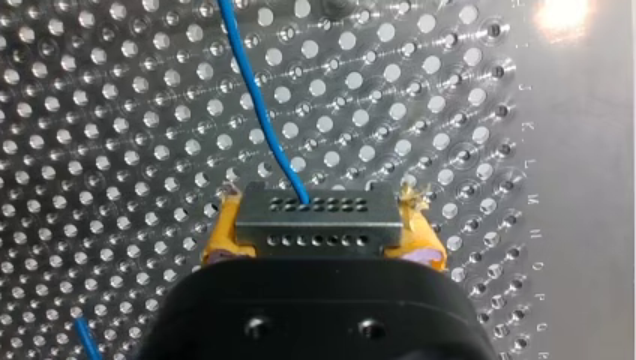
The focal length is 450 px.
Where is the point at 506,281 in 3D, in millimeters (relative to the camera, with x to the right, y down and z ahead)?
(109, 55, 258)

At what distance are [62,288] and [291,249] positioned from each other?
259 mm

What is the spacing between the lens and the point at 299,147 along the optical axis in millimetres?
254

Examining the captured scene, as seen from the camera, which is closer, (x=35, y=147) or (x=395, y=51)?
(x=395, y=51)

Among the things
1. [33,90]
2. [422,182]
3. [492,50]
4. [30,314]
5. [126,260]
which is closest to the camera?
[492,50]

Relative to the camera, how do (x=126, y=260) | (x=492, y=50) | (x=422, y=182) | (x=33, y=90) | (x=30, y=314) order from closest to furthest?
1. (x=492, y=50)
2. (x=422, y=182)
3. (x=33, y=90)
4. (x=126, y=260)
5. (x=30, y=314)

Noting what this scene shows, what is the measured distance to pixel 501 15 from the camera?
0.715 feet

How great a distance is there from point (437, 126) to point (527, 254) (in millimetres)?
89

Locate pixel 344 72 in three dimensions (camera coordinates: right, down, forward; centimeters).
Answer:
(1.5, -6.0, 23.8)

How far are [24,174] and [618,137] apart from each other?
345 mm

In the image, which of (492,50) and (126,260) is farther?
(126,260)

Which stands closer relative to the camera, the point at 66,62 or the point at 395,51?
the point at 395,51

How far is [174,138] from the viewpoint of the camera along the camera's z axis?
0.265 metres

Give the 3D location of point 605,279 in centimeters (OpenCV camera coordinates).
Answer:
(15.9, 5.2, 24.8)

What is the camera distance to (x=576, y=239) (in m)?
0.244

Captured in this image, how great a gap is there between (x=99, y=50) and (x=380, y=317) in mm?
247

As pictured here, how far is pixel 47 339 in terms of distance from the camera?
1.081ft

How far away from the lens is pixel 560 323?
0.855 feet

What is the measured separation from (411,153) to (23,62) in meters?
0.233

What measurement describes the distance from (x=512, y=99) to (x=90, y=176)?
24.9 cm

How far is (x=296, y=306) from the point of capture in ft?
0.249

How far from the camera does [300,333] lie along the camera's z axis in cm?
7.1

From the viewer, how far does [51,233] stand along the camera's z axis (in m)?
0.300
